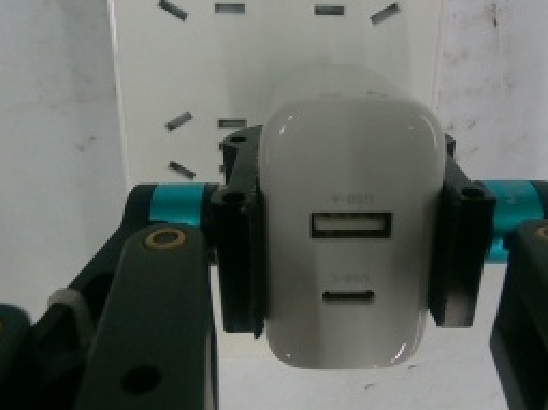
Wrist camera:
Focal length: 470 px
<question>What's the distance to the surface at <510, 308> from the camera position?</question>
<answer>About 6.9 centimetres.</answer>
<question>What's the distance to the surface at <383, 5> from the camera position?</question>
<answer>About 11.6 centimetres.</answer>
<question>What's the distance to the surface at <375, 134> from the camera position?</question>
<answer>About 6.7 centimetres.</answer>
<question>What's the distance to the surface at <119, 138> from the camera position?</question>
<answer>About 15.8 centimetres.</answer>
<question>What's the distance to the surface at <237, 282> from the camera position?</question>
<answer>About 7.3 centimetres.</answer>
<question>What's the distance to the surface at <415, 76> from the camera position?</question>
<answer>About 12.2 centimetres.</answer>
